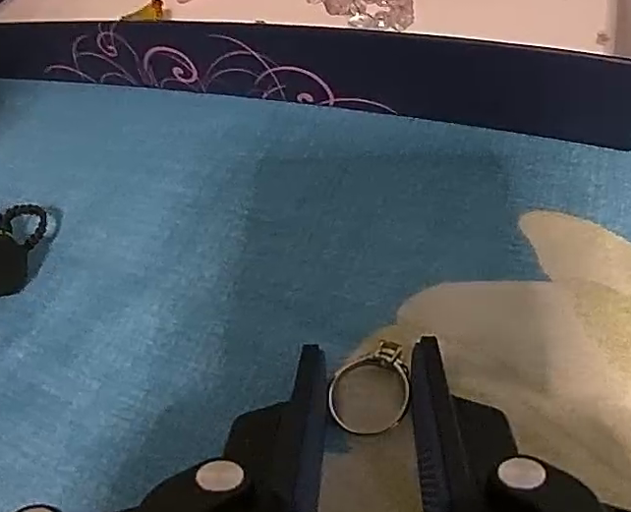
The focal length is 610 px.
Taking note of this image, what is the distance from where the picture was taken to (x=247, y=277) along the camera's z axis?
154 mm

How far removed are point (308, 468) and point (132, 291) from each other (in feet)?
0.293

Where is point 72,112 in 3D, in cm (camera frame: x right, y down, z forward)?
(-9.5, -5.4, 21.6)

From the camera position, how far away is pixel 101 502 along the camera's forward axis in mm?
123

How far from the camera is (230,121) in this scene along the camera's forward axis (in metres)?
0.193

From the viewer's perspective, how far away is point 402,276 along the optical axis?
14.6cm

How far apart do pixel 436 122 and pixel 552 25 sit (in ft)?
0.228

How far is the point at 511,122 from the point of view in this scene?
0.544 ft

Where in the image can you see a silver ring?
(369, 397)

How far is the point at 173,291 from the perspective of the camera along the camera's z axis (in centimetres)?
15.6

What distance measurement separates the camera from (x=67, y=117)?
0.215 m

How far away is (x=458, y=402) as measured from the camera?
9.9 cm

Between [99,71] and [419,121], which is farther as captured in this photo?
[99,71]

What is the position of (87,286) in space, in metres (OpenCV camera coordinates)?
(-0.064, 0.009, 0.162)

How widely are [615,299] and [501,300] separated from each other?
0.028m

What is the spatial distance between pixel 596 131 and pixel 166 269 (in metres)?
0.126

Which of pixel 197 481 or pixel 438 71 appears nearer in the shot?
pixel 197 481

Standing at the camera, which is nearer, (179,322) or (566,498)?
(566,498)
